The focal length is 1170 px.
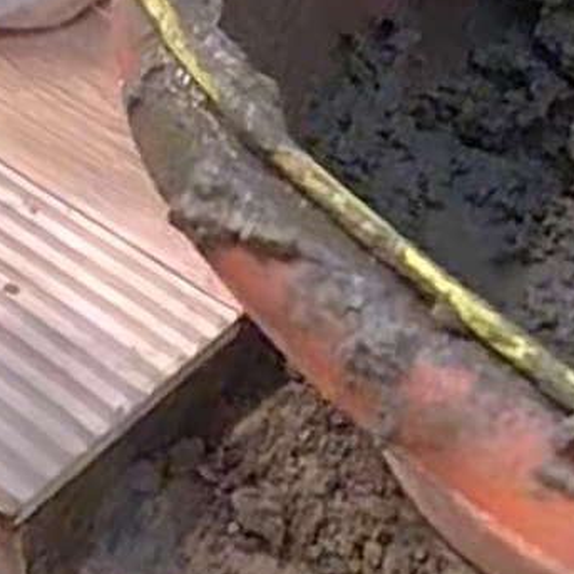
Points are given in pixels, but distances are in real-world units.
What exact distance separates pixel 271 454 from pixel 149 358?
5.0 cm

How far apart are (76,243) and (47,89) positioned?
95 millimetres

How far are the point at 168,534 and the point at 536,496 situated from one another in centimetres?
20.6

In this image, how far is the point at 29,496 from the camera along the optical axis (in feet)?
1.086

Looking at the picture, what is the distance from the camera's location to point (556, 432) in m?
0.179

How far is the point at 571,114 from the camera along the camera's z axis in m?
0.369

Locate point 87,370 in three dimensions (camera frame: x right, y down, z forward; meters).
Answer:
(-0.062, 0.026, 0.363)

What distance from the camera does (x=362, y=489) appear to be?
0.373m

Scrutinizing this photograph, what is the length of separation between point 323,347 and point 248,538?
0.590ft

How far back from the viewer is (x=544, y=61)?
0.377 meters

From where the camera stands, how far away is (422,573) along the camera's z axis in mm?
362

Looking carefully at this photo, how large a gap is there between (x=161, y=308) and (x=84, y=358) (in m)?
0.032

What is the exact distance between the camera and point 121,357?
1.209 feet

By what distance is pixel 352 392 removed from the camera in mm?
195

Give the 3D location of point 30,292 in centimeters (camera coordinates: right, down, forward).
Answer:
(-8.5, 0.2, 38.6)

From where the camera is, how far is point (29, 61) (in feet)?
1.581

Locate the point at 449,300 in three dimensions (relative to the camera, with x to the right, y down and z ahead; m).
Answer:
(0.026, 0.002, 0.188)

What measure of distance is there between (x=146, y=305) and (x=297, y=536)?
8.8 centimetres
